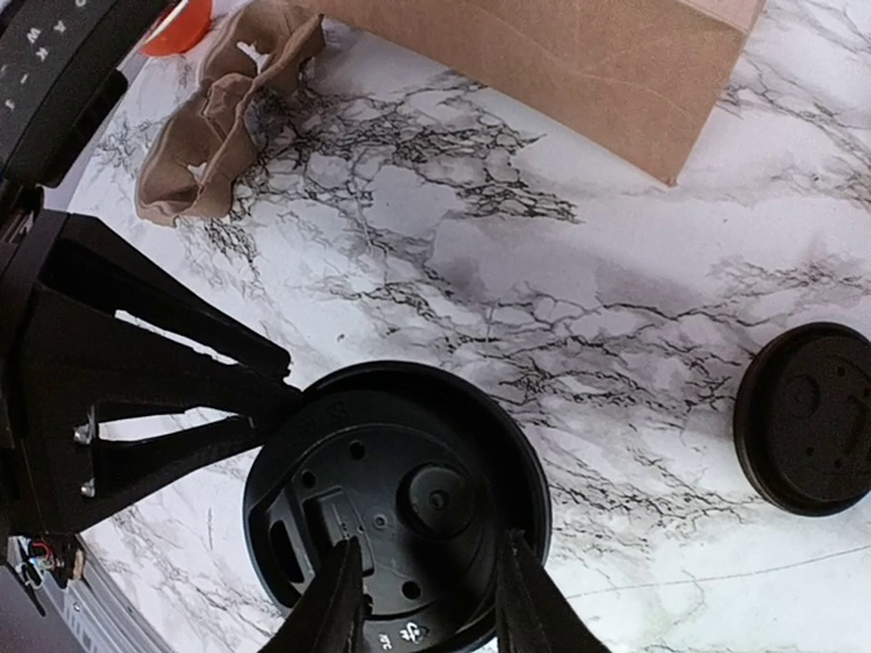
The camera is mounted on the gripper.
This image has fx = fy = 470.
<question>If the marble and the black lid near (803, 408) are sorted by x with reverse=True, which ends up last, the black lid or the marble? Format: JSON</question>
<answer>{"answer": "the marble"}</answer>
<question>Viewed from the camera, which direction does the marble move if it trades places with the black lid: right or left? Format: JSON</question>
<answer>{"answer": "right"}</answer>
<question>Does the marble miss out on being the less distant of it and the black lid from the lens? Format: JSON</question>
<answer>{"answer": "yes"}</answer>
<question>If this image loads line by line from the bottom up, which of the black lid or the marble appears on screen first? Format: JSON</question>
<answer>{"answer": "the black lid"}</answer>
<question>If this photo were flipped upside down, would the black lid appear above the marble? Format: JSON</question>
<answer>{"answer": "yes"}</answer>
<question>Does the marble fall short of being as close to the camera as the black lid? Format: JSON</question>
<answer>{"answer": "yes"}</answer>
